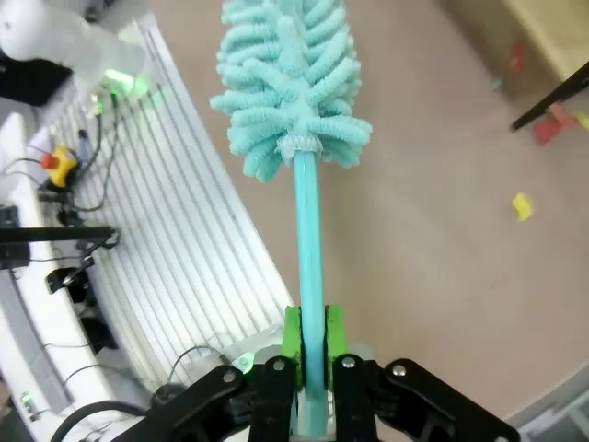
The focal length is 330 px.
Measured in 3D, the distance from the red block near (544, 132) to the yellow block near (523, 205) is 0.12 m.
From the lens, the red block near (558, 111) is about 0.36 m away.
